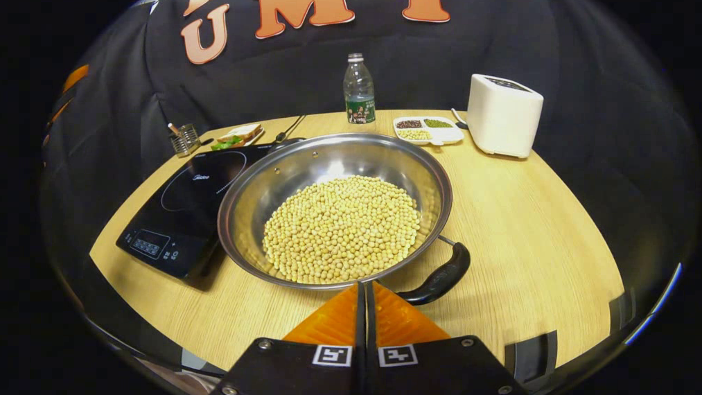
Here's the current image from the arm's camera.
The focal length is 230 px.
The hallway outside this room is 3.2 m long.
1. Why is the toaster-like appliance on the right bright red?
It isn't red; the appliance on the right is white.
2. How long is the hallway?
3.2 m
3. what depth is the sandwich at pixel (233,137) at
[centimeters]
51.5
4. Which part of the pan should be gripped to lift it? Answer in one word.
Handle
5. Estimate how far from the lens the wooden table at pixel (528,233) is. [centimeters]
21.8
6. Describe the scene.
A wooden table is set up like a small cooking station, with a metal pan of pale yellow beans in the middle and a black cooktop to its left. A bottle, a divided tray and a white appliance stand toward the back, in front of a dark cloth with orange letters. Gripper fingers with orange tips reach in from the bottom.
